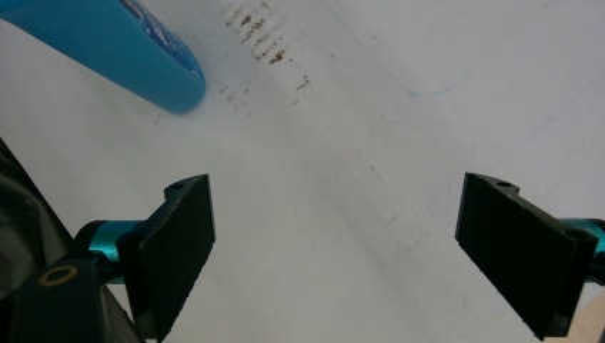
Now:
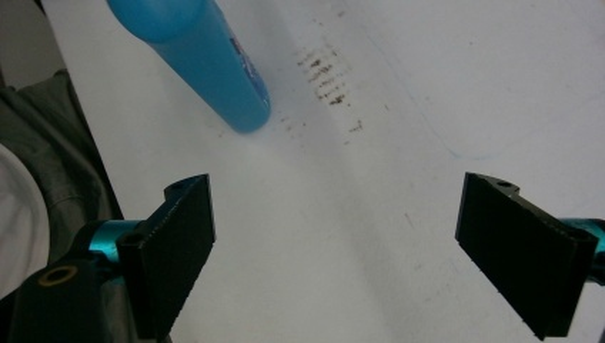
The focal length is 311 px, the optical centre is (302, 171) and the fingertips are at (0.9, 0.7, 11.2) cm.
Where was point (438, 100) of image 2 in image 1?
[386, 37]
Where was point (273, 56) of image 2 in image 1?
[197, 20]
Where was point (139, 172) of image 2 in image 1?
[74, 179]
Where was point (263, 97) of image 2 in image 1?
[193, 70]
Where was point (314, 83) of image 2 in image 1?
[248, 43]
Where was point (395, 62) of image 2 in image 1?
[333, 2]
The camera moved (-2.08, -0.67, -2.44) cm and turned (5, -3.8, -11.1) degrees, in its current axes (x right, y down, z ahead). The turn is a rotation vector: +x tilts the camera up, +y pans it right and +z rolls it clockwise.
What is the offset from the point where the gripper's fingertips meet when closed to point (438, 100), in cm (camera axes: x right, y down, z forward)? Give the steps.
Same point in image 1: (386, 37)
Lens distortion: small
Without the rotation = (386, 37) rotated by (-5, 3.8, 11.1) degrees = (427, 86)
Disparity in y = 86 - 100 = -14 px
Pixels from centre = 86 - 171 = -85 px
Depth = (focal length * move down - pixels from centre * move ahead) / disparity = (311 * (-0.67) - (-85) * (-2.44)) / (-14) = (-208.37 - 207.4) / (-14) = -415.77 / (-14) = 29.7 cm
Right of the camera: about 13.1 cm
Down from the camera: about -6.7 cm
From the fingertips = (right, down, depth) - fingertips = (13.1, -6.7, 29.7) - (0.9, 0.7, 11.2) = (12.2, -7.4, 18.5) cm
Would the fingertips close on that exact spot? no
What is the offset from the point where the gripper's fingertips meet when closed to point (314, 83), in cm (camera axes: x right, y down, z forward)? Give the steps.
Same point in image 1: (248, 43)
Lens distortion: small
Without the rotation = (248, 43) rotated by (-5, 3.8, 11.1) degrees = (292, 69)
Disparity in x = 292 - 314 = -22 px
Pixels from centre = 292 - 302 = -10 px
Depth = (focal length * move right - pixels from centre * move ahead) / disparity = (311 * (-2.08) - (-10) * (-2.44)) / (-22) = (-646.88 - 24.4) / (-22) = -671.28 / (-22) = 30.5 cm
Right of the camera = (x - centre x) * depth / focal length = (314 - 302) * 30.5 / 311 = 1.2 cm
Down from the camera = (y - centre y) * depth / focal length = (83 - 171) * 30.5 / 311 = -8.6 cm
From the fingertips = (right, down, depth) - fingertips = (1.2, -8.6, 30.5) - (0.9, 0.7, 11.2) = (0.3, -9.3, 19.3) cm
Would the fingertips close on that exact spot? no
